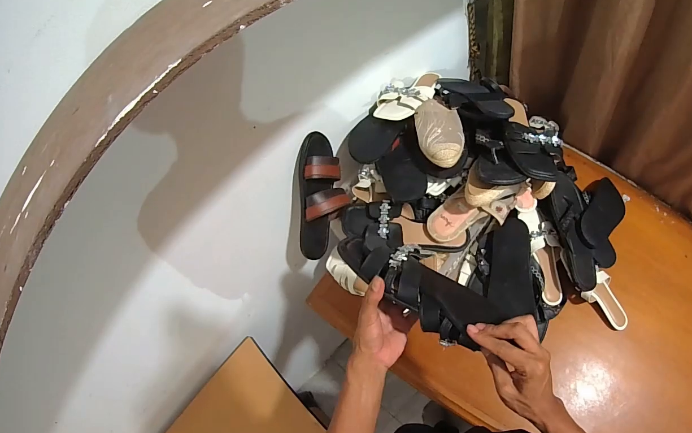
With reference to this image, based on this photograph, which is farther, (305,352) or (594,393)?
(305,352)

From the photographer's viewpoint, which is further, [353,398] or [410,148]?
[410,148]

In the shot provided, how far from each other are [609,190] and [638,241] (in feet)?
0.514

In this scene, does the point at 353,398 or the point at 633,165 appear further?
the point at 633,165

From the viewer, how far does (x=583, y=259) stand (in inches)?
23.65

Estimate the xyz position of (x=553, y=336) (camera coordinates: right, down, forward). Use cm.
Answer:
(43.9, 26.1, 62.0)

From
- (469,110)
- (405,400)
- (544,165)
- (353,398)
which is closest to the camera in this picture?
(353,398)

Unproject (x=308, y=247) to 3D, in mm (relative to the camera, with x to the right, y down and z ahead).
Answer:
(-81, 65, 741)

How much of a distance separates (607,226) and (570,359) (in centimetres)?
32.3

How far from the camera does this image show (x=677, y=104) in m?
0.447

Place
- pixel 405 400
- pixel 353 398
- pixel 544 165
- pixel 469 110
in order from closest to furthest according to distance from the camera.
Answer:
1. pixel 353 398
2. pixel 544 165
3. pixel 469 110
4. pixel 405 400

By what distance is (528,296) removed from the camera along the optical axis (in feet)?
2.065

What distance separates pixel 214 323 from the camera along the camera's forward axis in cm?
81.7

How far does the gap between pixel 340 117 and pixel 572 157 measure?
2.109ft

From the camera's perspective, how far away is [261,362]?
33.10 inches

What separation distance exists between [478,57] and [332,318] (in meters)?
0.811

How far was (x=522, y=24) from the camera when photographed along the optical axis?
647 mm

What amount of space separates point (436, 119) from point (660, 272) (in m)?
0.683

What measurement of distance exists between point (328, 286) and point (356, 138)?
36.1cm

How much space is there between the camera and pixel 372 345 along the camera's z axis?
42.8 cm

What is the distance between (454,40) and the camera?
2.603 ft

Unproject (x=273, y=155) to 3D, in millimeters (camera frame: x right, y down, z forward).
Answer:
(-147, -120, 678)

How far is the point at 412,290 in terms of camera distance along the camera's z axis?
404 millimetres
